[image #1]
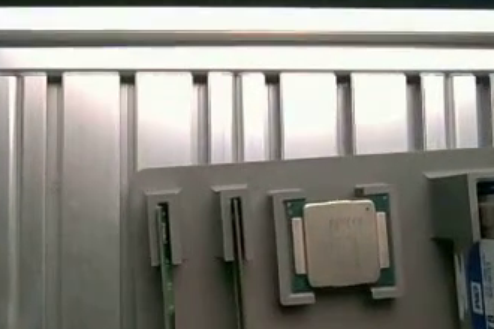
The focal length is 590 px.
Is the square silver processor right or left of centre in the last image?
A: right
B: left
A
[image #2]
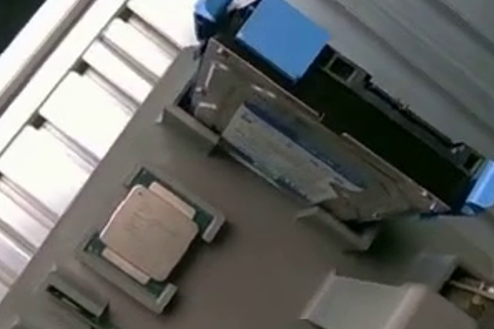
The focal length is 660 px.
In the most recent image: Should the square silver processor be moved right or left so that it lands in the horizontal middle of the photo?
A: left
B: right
B
